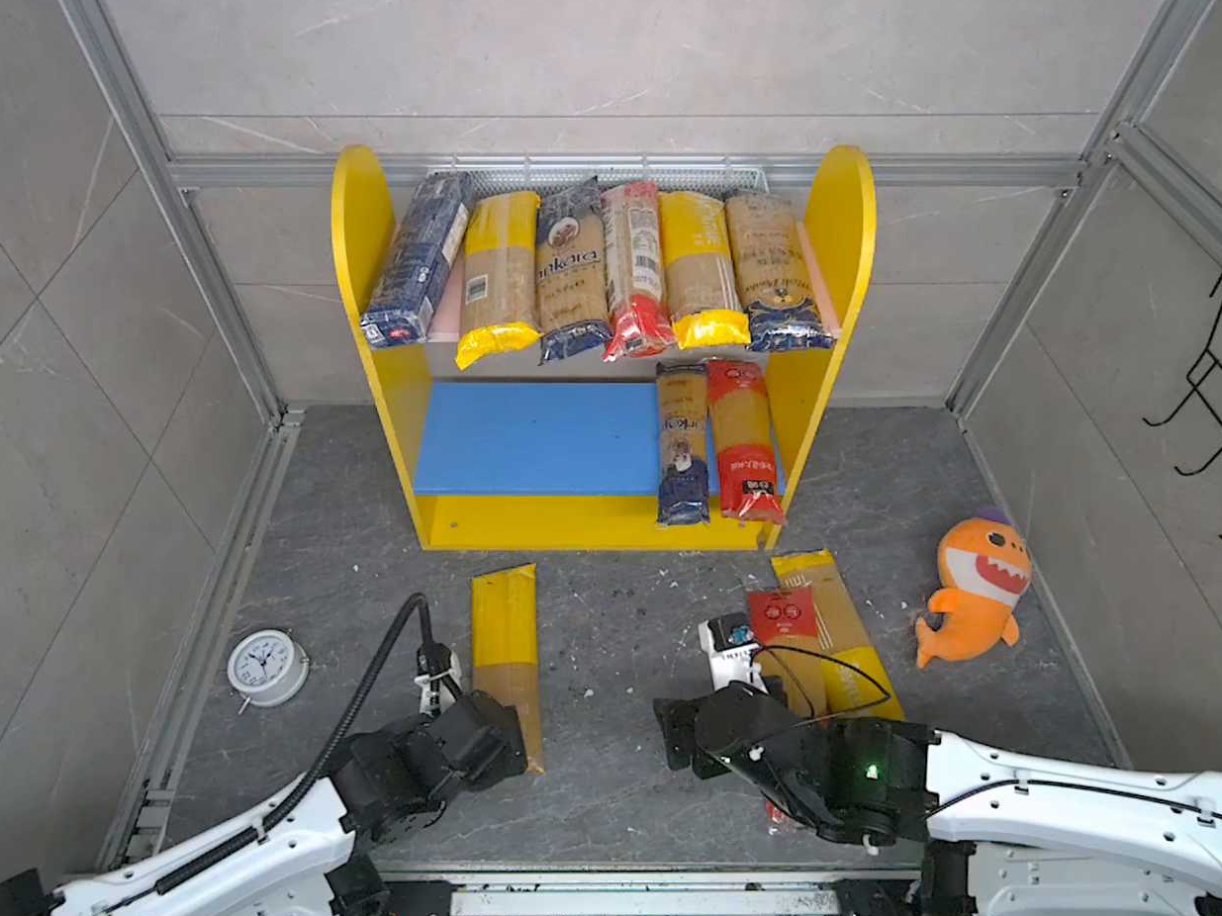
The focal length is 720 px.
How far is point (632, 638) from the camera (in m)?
0.962
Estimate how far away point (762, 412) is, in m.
0.997
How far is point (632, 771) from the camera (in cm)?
85.4
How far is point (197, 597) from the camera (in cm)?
105.5
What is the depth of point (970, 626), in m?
0.928
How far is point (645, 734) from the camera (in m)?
0.881
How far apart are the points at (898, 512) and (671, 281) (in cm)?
58.3
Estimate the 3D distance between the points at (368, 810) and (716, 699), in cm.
28.5
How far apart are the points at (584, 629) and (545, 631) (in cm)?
5.2
